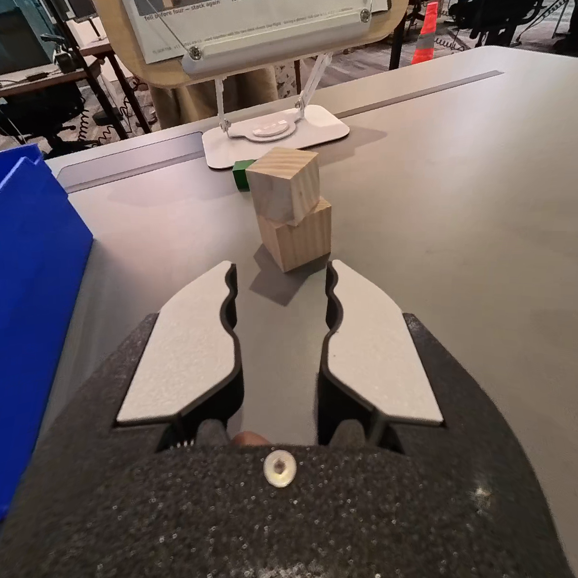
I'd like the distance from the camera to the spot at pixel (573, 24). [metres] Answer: 2.519 metres.
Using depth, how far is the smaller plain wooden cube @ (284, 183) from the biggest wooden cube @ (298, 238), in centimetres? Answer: 5.5 centimetres.
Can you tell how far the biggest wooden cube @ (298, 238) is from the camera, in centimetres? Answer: 22.2 centimetres.
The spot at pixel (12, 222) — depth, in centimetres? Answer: 19.0 centimetres.
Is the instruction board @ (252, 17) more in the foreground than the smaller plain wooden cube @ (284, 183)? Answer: Nope.
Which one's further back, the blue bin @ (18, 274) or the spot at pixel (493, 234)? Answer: The spot at pixel (493, 234).
